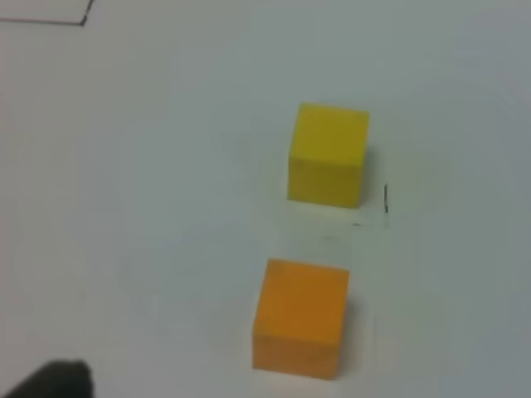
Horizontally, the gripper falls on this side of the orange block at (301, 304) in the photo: right
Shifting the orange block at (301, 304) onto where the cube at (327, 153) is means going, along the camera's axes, 1.2 cm right, 7.4 cm up and 5.6 cm forward.
